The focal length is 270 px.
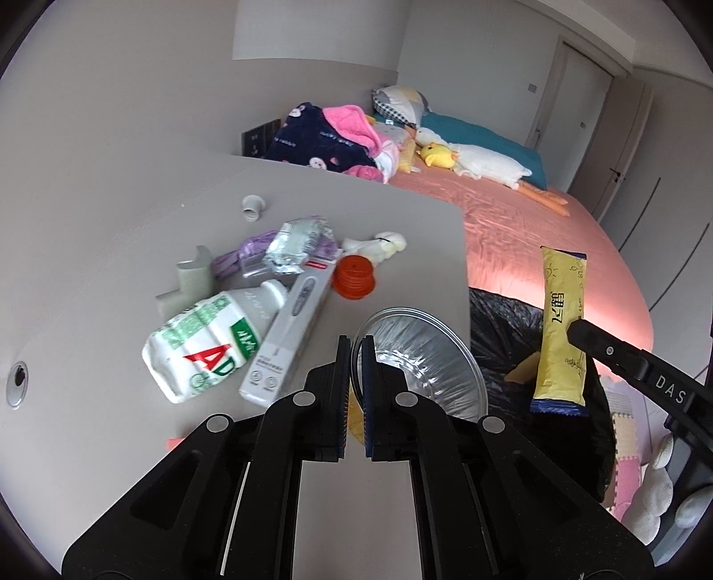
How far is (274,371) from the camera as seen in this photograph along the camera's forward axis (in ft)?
0.603

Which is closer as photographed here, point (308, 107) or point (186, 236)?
point (186, 236)

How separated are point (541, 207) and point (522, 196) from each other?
0.461ft

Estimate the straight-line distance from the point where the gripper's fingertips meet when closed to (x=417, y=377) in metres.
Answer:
0.042

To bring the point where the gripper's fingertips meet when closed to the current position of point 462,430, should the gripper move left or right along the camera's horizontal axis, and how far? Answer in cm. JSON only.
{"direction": "right", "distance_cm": 3.2}

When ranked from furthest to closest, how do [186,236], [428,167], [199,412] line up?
[428,167], [186,236], [199,412]

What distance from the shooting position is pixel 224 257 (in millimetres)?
259

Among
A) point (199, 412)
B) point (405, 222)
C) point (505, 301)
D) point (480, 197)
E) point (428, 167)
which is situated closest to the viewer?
point (199, 412)

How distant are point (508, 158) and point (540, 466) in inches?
70.52

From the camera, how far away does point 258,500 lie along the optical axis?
40 millimetres

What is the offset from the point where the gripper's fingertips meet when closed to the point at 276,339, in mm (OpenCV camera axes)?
(-62, 7, 70)

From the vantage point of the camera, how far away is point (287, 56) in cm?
51.7

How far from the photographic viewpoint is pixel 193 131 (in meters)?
0.368

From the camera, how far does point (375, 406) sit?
0.078 metres

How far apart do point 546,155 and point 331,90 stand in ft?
12.361

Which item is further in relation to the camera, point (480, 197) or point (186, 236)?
point (480, 197)

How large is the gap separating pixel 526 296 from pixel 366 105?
1.435 m

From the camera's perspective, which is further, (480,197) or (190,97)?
(480,197)

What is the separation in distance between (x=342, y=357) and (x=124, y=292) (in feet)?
0.946

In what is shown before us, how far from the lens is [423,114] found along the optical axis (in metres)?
1.695

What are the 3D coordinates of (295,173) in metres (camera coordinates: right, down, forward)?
(-0.112, -0.199, 0.460)

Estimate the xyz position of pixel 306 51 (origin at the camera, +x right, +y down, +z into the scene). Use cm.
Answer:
(-15.1, -68.3, 58.1)

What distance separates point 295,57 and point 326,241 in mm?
676

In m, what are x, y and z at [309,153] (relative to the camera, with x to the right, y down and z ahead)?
(-0.113, -0.303, 0.583)

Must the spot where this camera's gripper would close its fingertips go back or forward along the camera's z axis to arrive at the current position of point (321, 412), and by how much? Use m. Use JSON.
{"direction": "back", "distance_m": 0.054}

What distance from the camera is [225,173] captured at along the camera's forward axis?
43.7 centimetres

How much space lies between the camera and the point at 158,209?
1.113 ft
